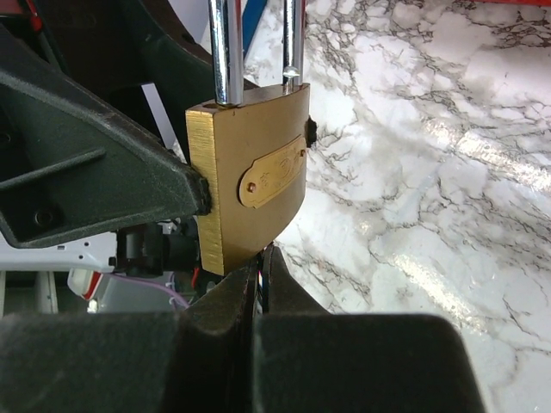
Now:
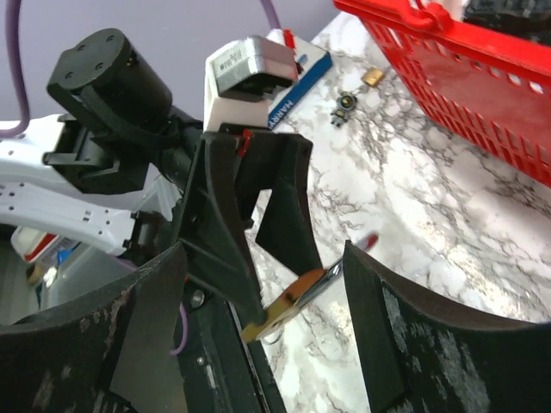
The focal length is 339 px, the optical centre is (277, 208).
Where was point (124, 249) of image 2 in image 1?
[112, 266]
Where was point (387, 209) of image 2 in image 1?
[372, 123]
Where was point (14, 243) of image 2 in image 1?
[71, 287]
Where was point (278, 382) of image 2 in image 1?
hidden
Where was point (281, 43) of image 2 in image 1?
out of view
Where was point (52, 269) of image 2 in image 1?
[93, 301]
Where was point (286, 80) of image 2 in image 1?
moved
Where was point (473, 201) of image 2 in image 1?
[470, 71]
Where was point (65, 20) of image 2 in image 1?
out of view
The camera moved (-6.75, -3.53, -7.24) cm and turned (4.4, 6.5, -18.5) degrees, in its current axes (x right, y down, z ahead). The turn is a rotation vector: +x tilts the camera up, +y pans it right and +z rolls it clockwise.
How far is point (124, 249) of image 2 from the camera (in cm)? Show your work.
Same point in image 1: (112, 266)
Lens distortion: small
With the camera's turn undone = (112, 266) rotated by (-4.4, -6.5, 18.5) degrees = (45, 231)
Parallax in x = 45 − 124 = -79 px
Pixels from centre = 45 − 277 = -232 px
Depth = (focal length × move right − pixels from centre × move ahead) / parallax = (339 × (-6.75) − (-232) × (-7.24)) / (-79) = (-2288.25 − 1679.68) / (-79) = -3967.93 / (-79) = 50.2 cm
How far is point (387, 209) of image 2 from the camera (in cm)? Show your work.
Same point in image 1: (372, 123)
Lens distortion: small
With the camera's turn undone = (372, 123) rotated by (-4.4, -6.5, 18.5) degrees = (348, 179)
Parallax in x = 348 − 387 = -39 px
Pixels from centre = 348 − 277 = 71 px
Depth = (focal length × move right − pixels from centre × move ahead) / parallax = (339 × (-6.75) − 71 × (-7.24)) / (-39) = (-2288.25 − (-514.04)) / (-39) = -1774.21 / (-39) = 45.5 cm
